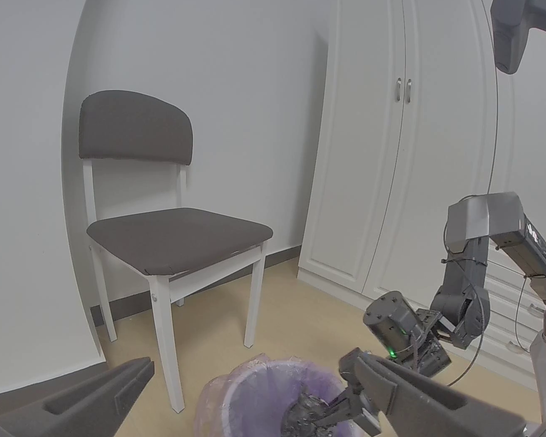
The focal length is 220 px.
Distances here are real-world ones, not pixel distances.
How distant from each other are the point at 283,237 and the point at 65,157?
4.043 feet

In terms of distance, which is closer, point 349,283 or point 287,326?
point 287,326

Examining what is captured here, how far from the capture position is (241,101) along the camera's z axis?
931 mm

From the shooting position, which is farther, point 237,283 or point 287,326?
point 237,283

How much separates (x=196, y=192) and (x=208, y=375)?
2.251ft

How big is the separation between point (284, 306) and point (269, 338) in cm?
24.2

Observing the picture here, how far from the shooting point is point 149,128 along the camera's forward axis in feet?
1.894

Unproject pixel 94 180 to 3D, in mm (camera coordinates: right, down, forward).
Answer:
(-547, -141, 546)

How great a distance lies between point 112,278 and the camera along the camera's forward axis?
0.631 metres

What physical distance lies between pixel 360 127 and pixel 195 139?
737mm

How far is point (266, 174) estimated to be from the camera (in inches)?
46.01

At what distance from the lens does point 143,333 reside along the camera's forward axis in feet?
2.055

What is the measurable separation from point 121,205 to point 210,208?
38.3 centimetres

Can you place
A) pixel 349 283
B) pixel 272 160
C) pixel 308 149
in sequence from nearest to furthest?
pixel 349 283
pixel 272 160
pixel 308 149

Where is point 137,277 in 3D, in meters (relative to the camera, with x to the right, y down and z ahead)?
(-0.520, 0.214, 0.713)

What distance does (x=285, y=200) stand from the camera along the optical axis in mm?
1357

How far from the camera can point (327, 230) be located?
113.3 cm

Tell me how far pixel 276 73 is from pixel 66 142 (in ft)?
3.286

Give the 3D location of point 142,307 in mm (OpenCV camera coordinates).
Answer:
(-532, 349, 734)

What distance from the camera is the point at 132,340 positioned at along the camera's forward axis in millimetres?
577

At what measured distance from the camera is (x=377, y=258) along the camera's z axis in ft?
3.191

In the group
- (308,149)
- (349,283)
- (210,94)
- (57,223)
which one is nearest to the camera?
(57,223)
